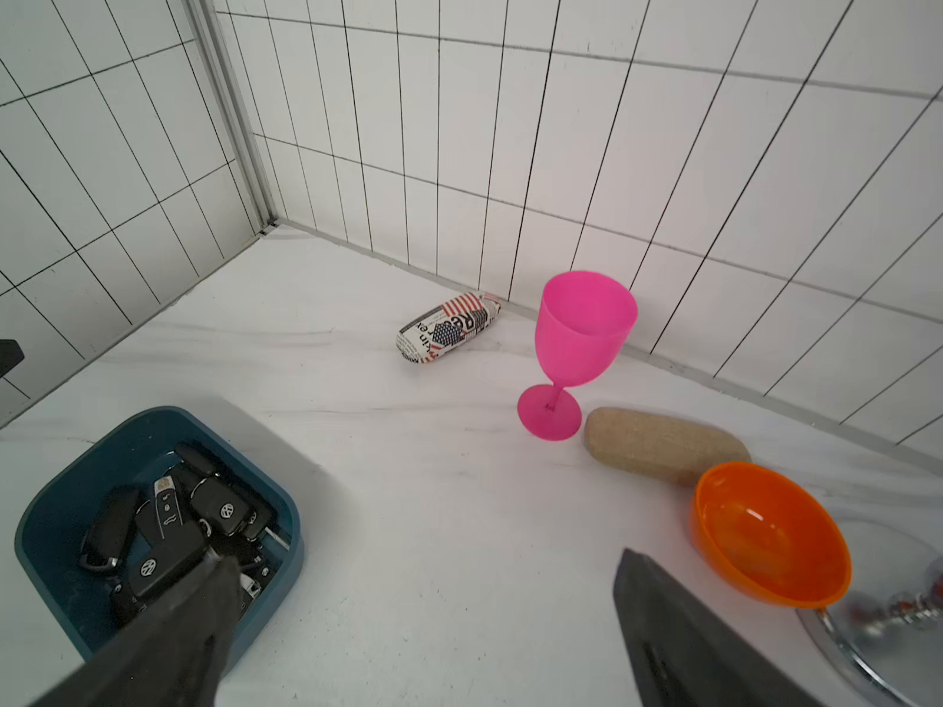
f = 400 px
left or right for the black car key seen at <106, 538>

Left

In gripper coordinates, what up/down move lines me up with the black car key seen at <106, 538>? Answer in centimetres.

Down 23.8 cm

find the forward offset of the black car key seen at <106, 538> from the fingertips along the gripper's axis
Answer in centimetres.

20.7 cm

